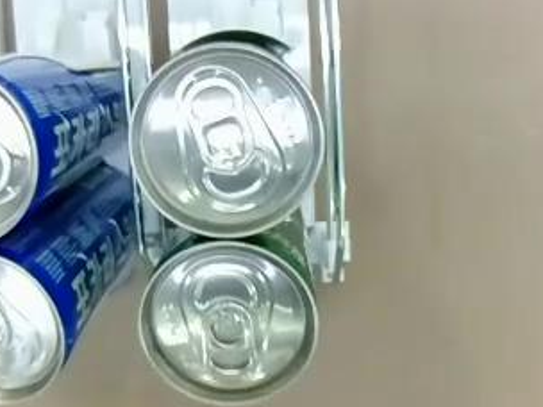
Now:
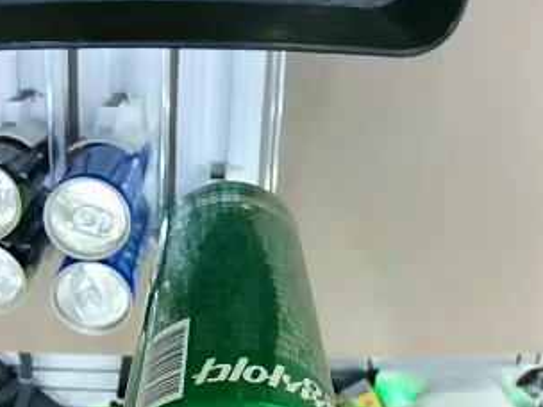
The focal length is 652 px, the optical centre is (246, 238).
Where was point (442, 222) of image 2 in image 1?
out of view
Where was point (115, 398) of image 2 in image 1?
out of view
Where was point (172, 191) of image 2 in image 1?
hidden
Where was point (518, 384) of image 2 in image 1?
out of view
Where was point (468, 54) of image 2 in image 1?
out of view
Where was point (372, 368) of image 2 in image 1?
out of view
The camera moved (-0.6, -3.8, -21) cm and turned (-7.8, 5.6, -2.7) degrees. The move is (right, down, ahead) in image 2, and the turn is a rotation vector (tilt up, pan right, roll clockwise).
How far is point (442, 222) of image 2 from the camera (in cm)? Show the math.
Same point in image 1: out of view, so can't triangulate
Estimated depth ≈ 53.9 cm
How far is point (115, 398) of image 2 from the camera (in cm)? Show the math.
Same point in image 1: out of view, so can't triangulate
Estimated depth ≈ 78.4 cm
